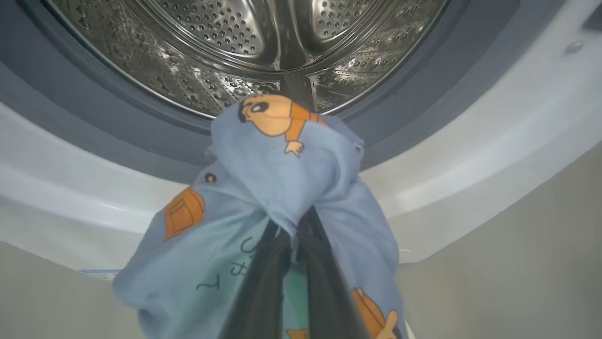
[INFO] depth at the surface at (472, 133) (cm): 20
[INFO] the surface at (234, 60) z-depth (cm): 45
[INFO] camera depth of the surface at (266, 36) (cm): 43
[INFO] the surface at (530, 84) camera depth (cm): 16
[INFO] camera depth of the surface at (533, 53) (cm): 14
